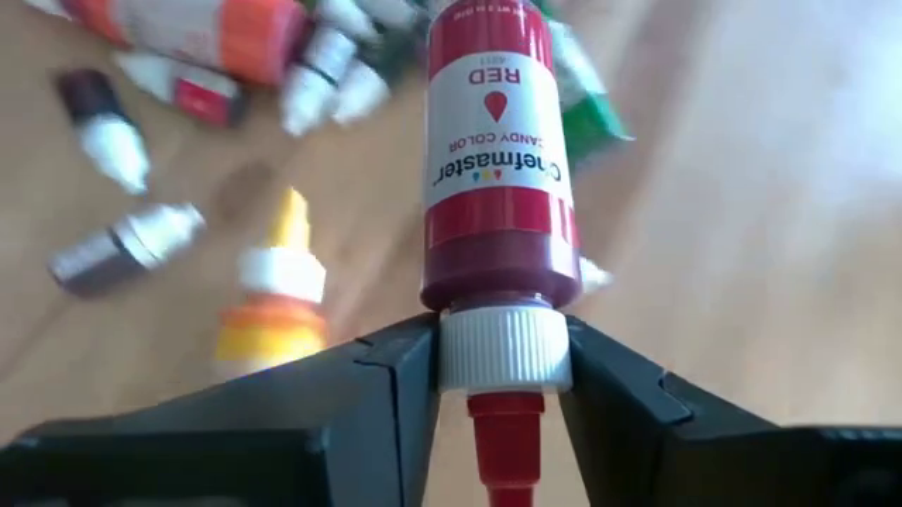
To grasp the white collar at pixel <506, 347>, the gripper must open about 1.5cm.
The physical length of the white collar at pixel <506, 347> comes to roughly 2.5cm.
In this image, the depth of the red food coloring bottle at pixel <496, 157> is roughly 9.8cm.
